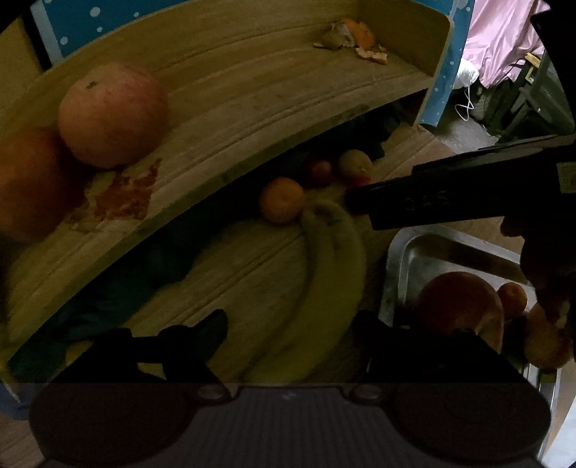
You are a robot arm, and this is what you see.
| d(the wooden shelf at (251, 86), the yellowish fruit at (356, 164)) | 0.099m |
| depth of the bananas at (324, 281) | 0.150m |
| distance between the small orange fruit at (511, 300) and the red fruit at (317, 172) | 0.185m |
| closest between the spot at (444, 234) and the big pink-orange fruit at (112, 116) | The big pink-orange fruit at (112, 116) |
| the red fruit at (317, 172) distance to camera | 0.200m |
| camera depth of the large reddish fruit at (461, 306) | 0.117m |
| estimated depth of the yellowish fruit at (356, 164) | 0.198m |
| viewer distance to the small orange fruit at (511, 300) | 0.149m |
